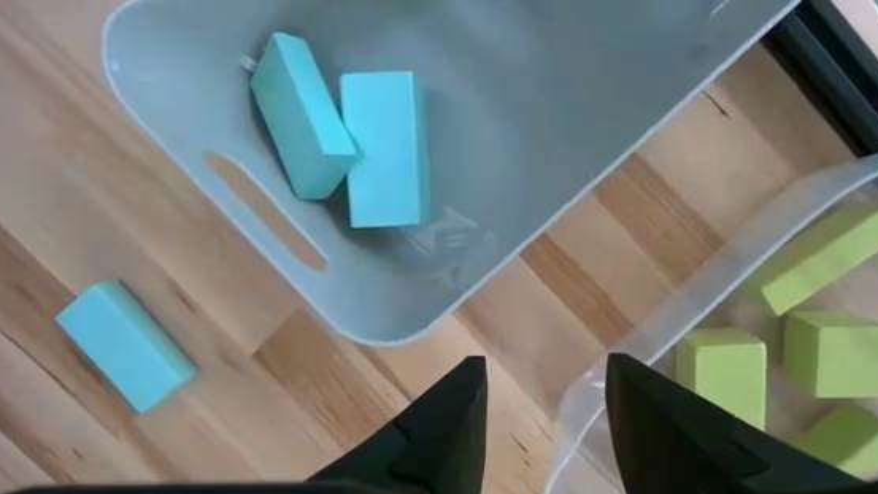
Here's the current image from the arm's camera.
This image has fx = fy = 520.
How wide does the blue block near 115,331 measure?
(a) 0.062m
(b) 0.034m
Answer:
(b) 0.034m
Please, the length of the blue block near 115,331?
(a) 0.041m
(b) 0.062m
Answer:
(b) 0.062m
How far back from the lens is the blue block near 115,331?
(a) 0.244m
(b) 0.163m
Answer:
(a) 0.244m
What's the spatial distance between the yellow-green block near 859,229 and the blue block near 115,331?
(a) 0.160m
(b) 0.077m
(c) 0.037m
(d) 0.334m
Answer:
(d) 0.334m
